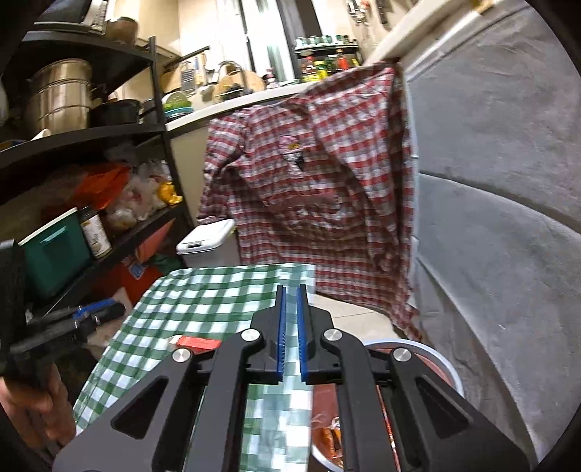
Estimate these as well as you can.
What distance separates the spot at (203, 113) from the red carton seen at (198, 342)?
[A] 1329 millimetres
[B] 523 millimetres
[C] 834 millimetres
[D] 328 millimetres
[C] 834 millimetres
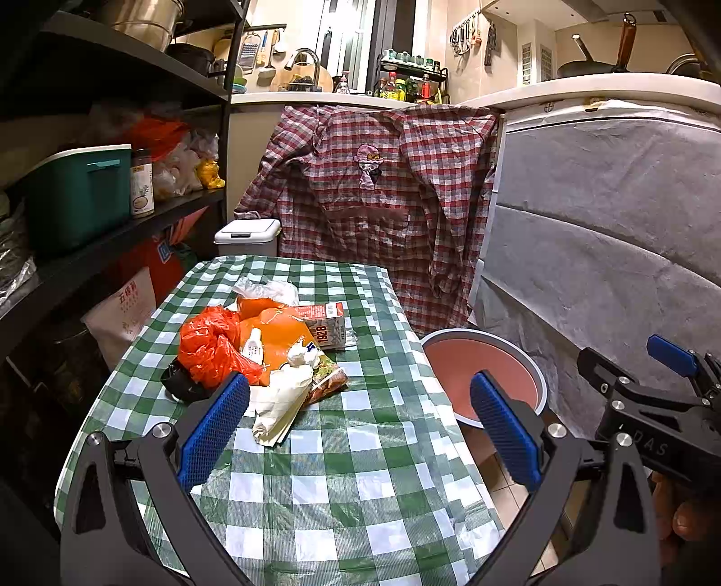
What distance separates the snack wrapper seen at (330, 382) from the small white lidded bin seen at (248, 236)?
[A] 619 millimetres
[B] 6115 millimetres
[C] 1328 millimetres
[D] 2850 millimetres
[A] 619 millimetres
